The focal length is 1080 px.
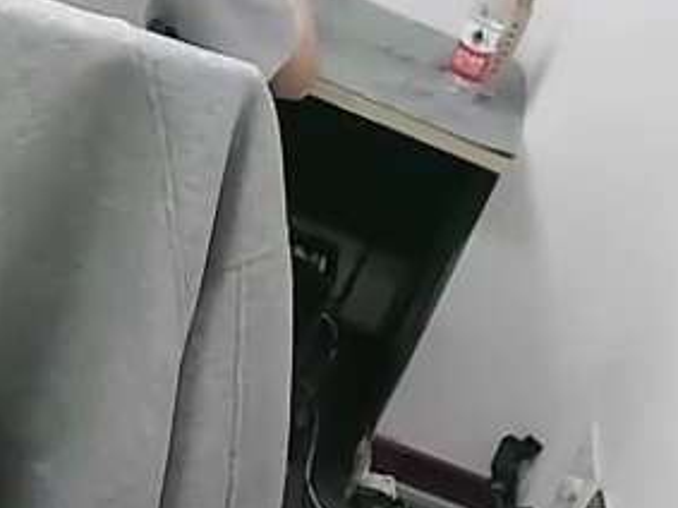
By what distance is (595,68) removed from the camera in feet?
5.489

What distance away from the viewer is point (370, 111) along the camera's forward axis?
4.672ft

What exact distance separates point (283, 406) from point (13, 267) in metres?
0.204

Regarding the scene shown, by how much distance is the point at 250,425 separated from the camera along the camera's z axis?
74.0cm

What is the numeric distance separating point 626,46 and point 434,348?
597 mm

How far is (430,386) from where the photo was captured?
191.7 centimetres

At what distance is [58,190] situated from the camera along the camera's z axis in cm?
66.5

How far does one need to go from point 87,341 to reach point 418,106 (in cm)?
86.0

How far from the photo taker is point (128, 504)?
28.30 inches

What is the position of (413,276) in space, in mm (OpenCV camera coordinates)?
(128, 39, 1864)

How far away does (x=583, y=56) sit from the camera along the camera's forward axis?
1.682 m

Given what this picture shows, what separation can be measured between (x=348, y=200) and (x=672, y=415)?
68.8cm

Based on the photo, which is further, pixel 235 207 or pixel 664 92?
pixel 664 92

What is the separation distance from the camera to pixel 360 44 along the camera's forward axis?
1610 millimetres

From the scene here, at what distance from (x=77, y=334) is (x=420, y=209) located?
1151 millimetres

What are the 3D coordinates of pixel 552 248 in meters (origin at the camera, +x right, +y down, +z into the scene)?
(0.347, -0.009, 1.757)

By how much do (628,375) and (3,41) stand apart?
118.2cm

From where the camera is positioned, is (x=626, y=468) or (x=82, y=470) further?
(x=626, y=468)

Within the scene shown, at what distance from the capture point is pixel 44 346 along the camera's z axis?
2.375 ft

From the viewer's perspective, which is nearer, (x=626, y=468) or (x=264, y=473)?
(x=264, y=473)

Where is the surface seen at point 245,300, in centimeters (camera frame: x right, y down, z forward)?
(-6.1, 3.0, 70.1)
